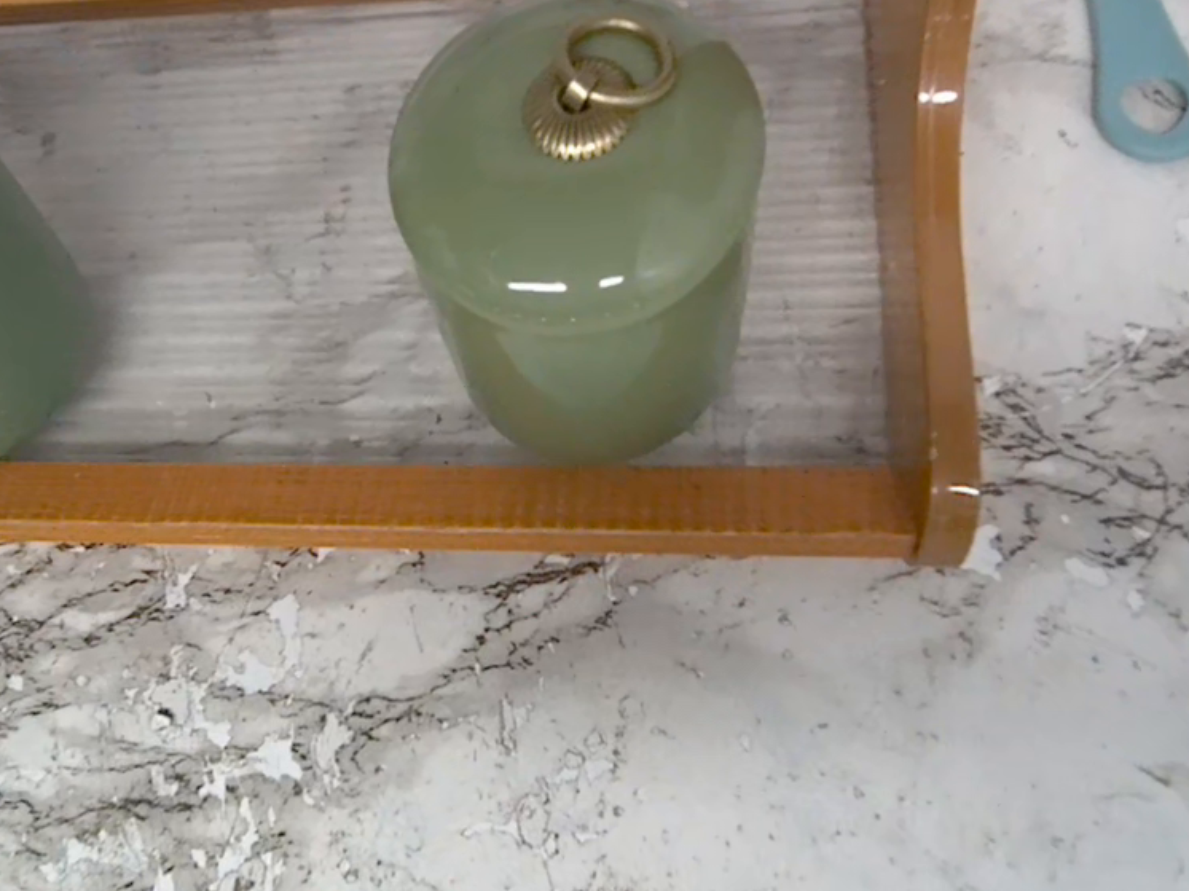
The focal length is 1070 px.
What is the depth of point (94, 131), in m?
0.352
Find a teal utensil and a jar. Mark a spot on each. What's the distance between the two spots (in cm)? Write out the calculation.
Teal utensil: at (1137, 51), depth ~ 30.7 cm
Jar: at (574, 152), depth ~ 20.4 cm
Offset in the image plane ~ 18.0 cm
Depth offset = 30.7 - 20.4 = 10.3 cm
Straight-line distance = sqrt(offset in the image plane**2 + depth offset**2) = sqrt(18.0**2 + 10.3**2) = 20.7 cm
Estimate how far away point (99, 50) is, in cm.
36.4
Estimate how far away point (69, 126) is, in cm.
35.4
